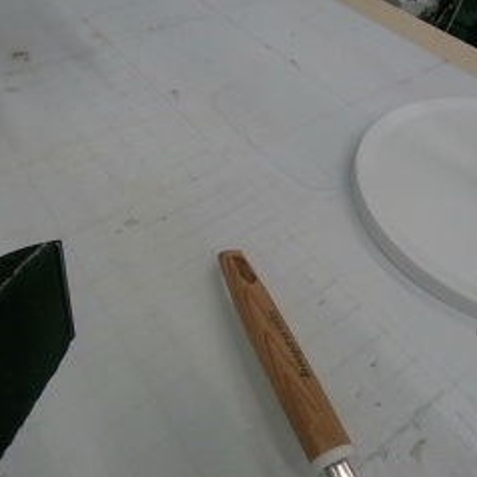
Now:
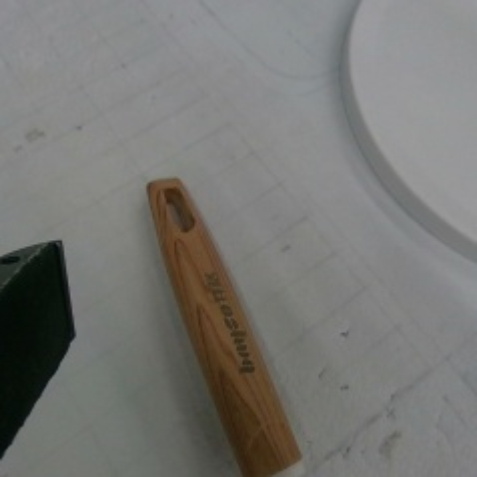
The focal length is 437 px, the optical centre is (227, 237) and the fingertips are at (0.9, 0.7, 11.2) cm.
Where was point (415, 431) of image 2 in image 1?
[438, 439]
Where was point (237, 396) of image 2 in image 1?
[299, 392]
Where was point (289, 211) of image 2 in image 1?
[322, 277]
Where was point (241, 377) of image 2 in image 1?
[301, 379]
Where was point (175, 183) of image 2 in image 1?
[238, 253]
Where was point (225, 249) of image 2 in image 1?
[277, 301]
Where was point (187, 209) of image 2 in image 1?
[249, 270]
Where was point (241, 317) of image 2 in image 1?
[295, 342]
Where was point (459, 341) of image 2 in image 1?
[463, 371]
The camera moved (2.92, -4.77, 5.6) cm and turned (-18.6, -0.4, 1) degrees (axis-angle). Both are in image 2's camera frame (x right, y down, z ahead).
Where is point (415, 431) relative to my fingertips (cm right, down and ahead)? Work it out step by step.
Same point in image 1: (438, 439)
Lens distortion: small
With the camera's turn undone = (438, 439) rotated by (18.6, 0.4, -1) degrees = (425, 282)
Disparity in y = 282 − 431 = -149 px
Pixels from centre = 282 − 237 = 45 px
Depth = (focal length × move down − pixels from centre × move ahead) ÷ disparity = (437 × (-4.77) − 45 × 5.6) ÷ (-149) = (-2084.49 − 252) ÷ (-149) = -2336.49 ÷ (-149) = 15.7 cm
Right of the camera = (x − centre x) × depth ÷ focal length = (415 − 227) × 15.7 ÷ 437 = 6.8 cm
Down from the camera = (y − centre y) × depth ÷ focal length = (431 − 237) × 15.7 ÷ 437 = 7.0 cm
From the fingertips = (right, down, depth) − fingertips = (6.8, 7.0, 15.7) − (0.9, 0.7, 11.2) = (5.9, 6.3, 4.5) cm
Between the fingers? no
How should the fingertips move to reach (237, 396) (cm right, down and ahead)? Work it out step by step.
Same point in image 1: (299, 392)
Lens distortion: small
With the camera's turn undone = (299, 392) rotated by (18.6, 0.4, -1) degrees = (299, 243)
Disparity in y = 243 − 396 = -153 px
Pixels from centre = 243 − 237 = 6 px
Depth = (focal length × move down − pixels from centre × move ahead) ÷ disparity = (437 × (-4.77) − 6 × 5.6) ÷ (-153) = (-2084.49 − 33.6) ÷ (-153) = -2118.09 ÷ (-153) = 13.8 cm
Right of the camera = (x − centre x) × depth ÷ focal length = (237 − 227) × 13.8 ÷ 437 = 0.3 cm
Down from the camera = (y − centre y) × depth ÷ focal length = (396 − 237) × 13.8 ÷ 437 = 5.0 cm
From the fingertips = (right, down, depth) − fingertips = (0.3, 5.0, 13.8) − (0.9, 0.7, 11.2) = (-0.6, 4.3, 2.6) cm
Between the fingers? no
